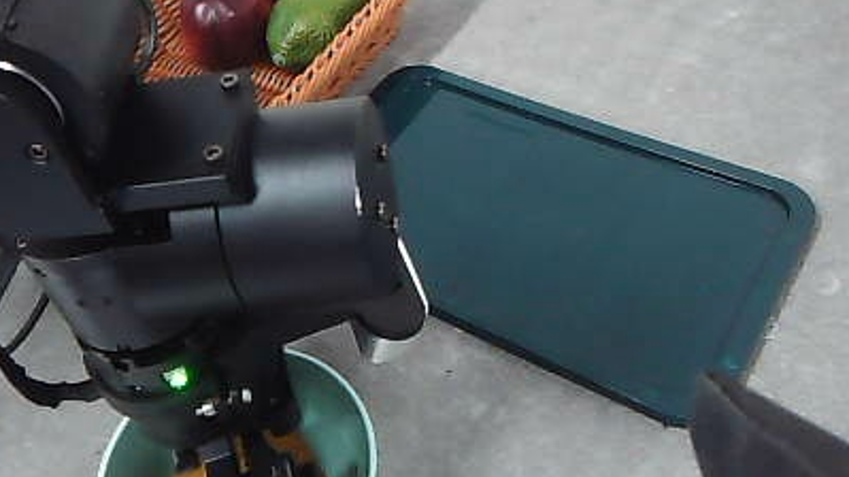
Measured against the plate @ [598, 243] and the bowl @ [343, 443], the gripper tips sit closer to the bowl.
